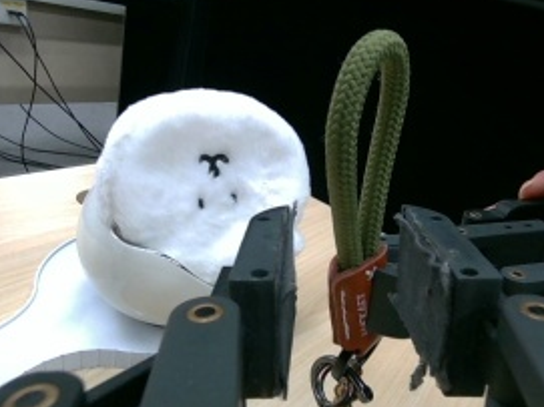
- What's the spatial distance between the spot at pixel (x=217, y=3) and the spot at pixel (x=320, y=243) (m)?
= 1.028
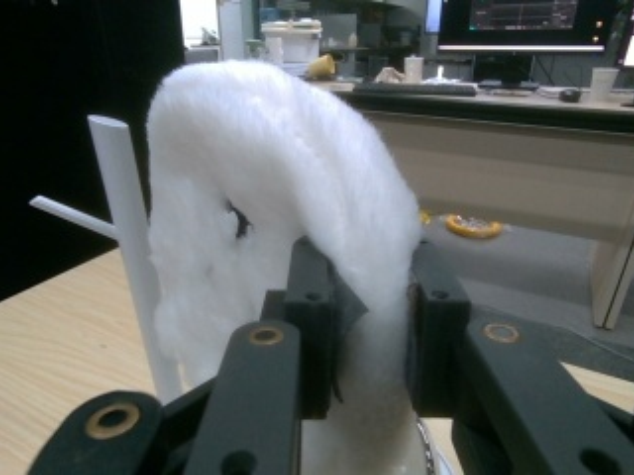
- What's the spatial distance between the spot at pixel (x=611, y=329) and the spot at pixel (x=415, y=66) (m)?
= 1.227
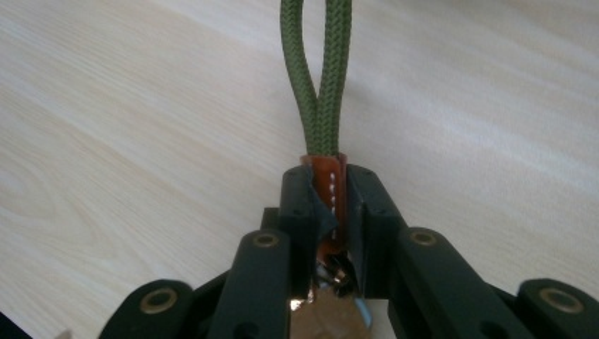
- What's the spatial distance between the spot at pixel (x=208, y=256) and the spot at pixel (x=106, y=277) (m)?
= 0.060
